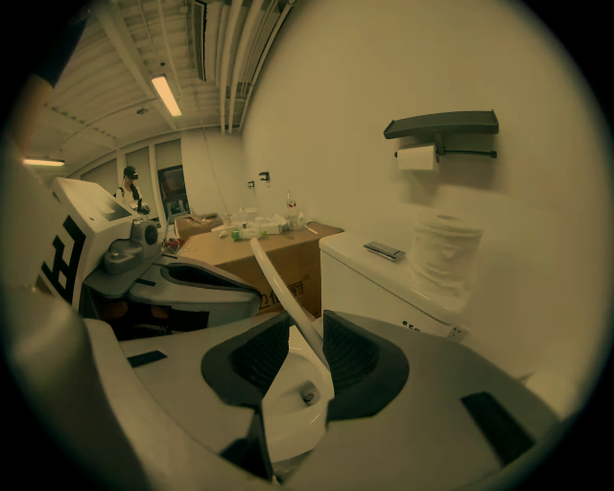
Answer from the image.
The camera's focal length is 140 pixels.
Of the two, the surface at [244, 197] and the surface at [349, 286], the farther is the surface at [244, 197].
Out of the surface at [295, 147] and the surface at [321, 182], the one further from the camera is the surface at [295, 147].
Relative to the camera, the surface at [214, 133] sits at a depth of 2603 mm.
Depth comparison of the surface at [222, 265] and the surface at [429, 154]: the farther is the surface at [222, 265].
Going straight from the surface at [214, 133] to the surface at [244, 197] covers 1753 mm.
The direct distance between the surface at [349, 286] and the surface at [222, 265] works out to 432 mm.
